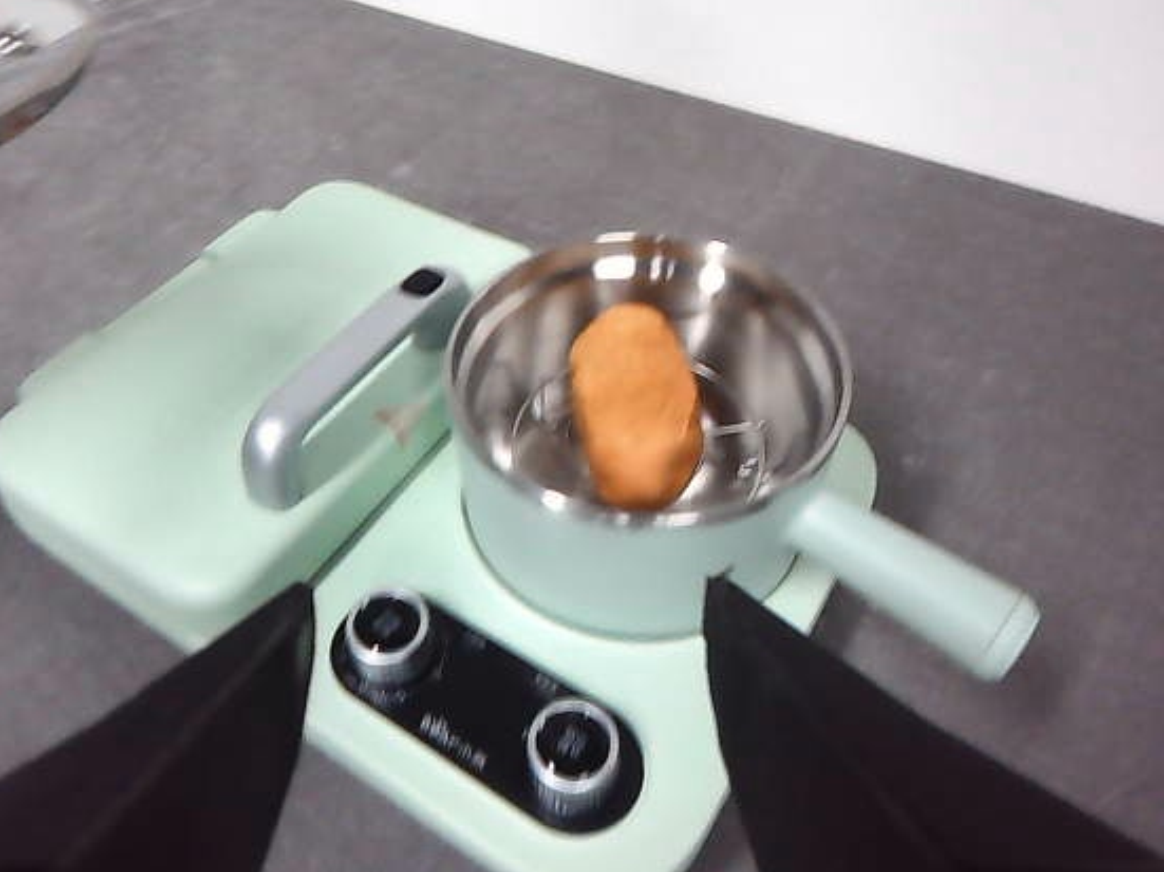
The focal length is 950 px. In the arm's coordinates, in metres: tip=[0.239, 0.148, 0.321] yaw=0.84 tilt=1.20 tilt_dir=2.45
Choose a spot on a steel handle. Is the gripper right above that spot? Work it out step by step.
Steel handle: at (341, 387)
Where the gripper would land: below the image
Gap right in the image: about -0.084 m
Gap up in the image: about 0.218 m
Image right, in the arm's axes = (cos(yaw), sin(yaw)) = (cos(0.84), sin(0.84)) = (0.667, 0.745)
Image up, in the arm's axes = (-sin(yaw), cos(yaw)) = (-0.745, 0.667)
Move = gap right * image right + gap up * image up = -0.084 * (0.667, 0.745) + 0.218 * (-0.745, 0.667) = (-0.218, 0.083) m
Goal = tip + move = (0.239, 0.148) + (-0.218, 0.083) = (0.021, 0.231) m
Length of the move = sqrt((-0.218)^2 + 0.083^2) = 0.233 m
Lined up (within 0.02 m)? 0.233 >= 0.02, so no
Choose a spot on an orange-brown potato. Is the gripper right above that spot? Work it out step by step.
Orange-brown potato: at (632, 404)
Where the gripper would land: below the image
Gap right in the image: about 0.033 m
Gap up in the image: about 0.192 m
Image right, in the arm's axes = (cos(yaw), sin(yaw)) = (cos(0.84), sin(0.84)) = (0.667, 0.745)
Image up, in the arm's axes = (-sin(yaw), cos(yaw)) = (-0.745, 0.667)
Move = gap right * image right + gap up * image up = 0.033 * (0.667, 0.745) + 0.192 * (-0.745, 0.667) = (-0.121, 0.153) m
Goal = tip + move = (0.239, 0.148) + (-0.121, 0.153) = (0.118, 0.301) m
Length of the move = sqrt((-0.121)^2 + 0.153^2) = 0.195 m
Lined up (within 0.02 m)? 0.195 >= 0.02, so no
